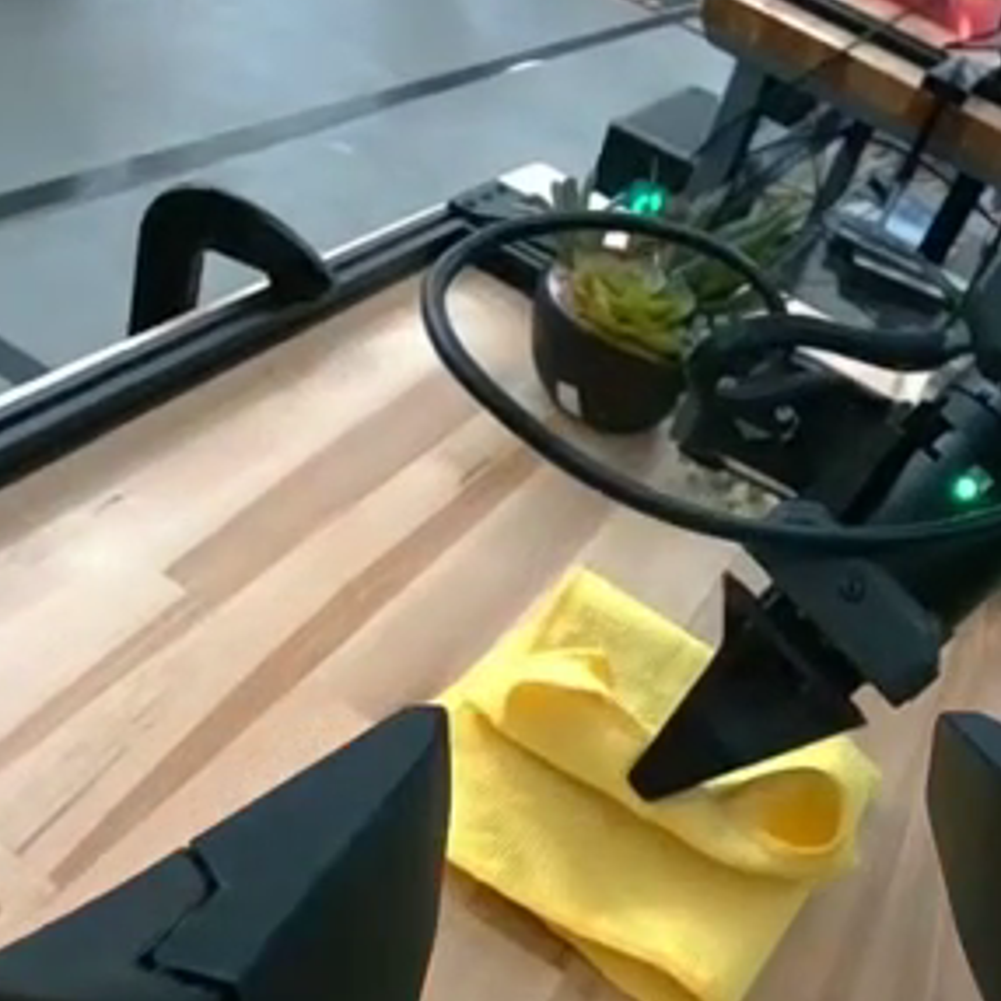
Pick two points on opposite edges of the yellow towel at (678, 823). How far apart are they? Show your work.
True size ≈ 14.5 cm
Opposite edges: (477, 670), (797, 913)
Size in pixels = √((797 − 477)² + (913 − 670)²) = 402 px
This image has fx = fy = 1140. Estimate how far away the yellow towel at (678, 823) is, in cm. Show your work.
Distance = focal length × true size ÷ size in pixels = 1140 × 14.5 ÷ 402 = 41.1 cm
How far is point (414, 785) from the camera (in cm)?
9.0
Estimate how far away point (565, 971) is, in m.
0.357
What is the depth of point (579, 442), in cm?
57.7
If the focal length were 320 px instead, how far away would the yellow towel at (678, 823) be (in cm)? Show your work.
Distance = focal length × true size ÷ size in pixels = 320 × 14.5 ÷ 402 = 11.5 cm
